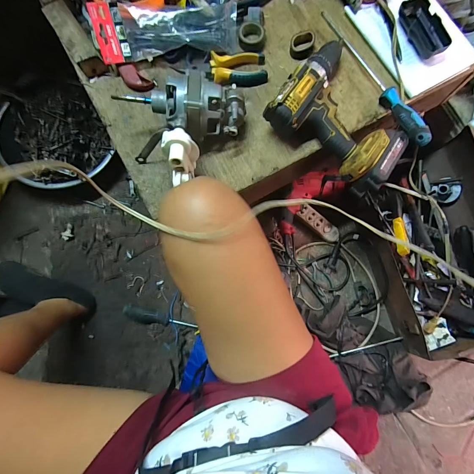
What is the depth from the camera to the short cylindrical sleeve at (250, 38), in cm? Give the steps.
Edge pixels: (251, 21), (251, 51)
Physical size across the view ≈ 5.3 cm
Size in pixels = 51 − 21 = 30 px
Focal length ≈ 280 px
Depth = focal length × physical size / size in pixels = 280 × 5.3 / 30 = 49.5 cm
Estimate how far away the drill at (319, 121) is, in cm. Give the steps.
Edge pixels: (293, 71), (389, 176)
Physical size across the view ≈ 22.8 cm
Size in pixels = √((389 − 293)² + (176 − 71)²) = 142 px
Depth = focal length × physical size / size in pixels = 280 × 22.8 / 142 = 45.0 cm
